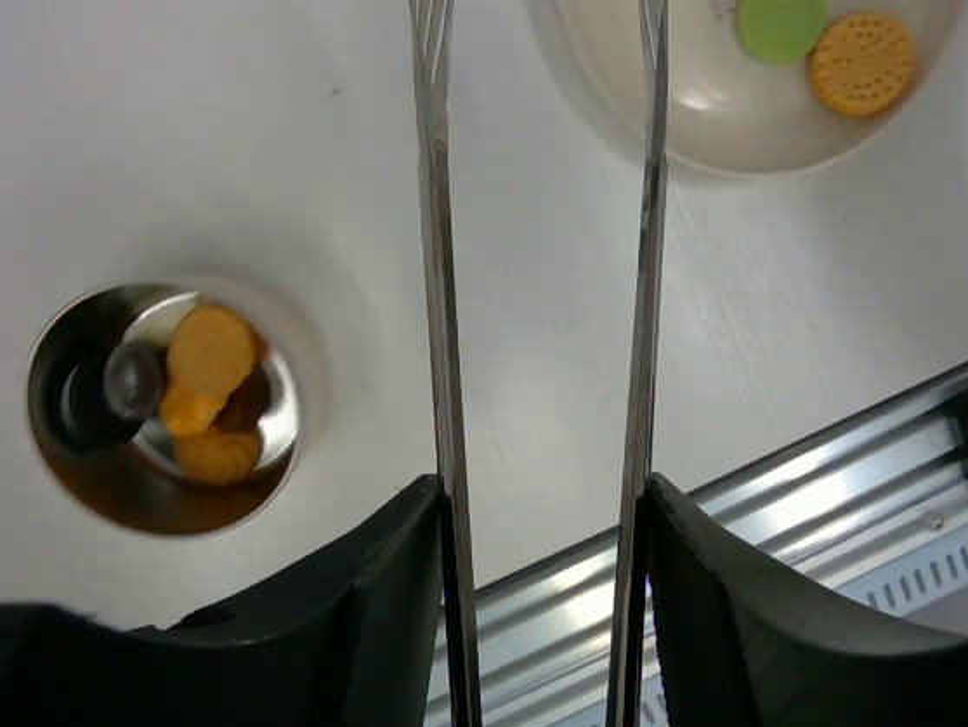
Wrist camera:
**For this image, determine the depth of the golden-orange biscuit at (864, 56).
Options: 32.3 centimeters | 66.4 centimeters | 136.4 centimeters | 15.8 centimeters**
32.3 centimeters

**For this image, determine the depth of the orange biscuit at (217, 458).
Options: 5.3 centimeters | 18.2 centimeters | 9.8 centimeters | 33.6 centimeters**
33.6 centimeters

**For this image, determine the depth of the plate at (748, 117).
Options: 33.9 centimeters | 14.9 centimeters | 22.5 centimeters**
33.9 centimeters

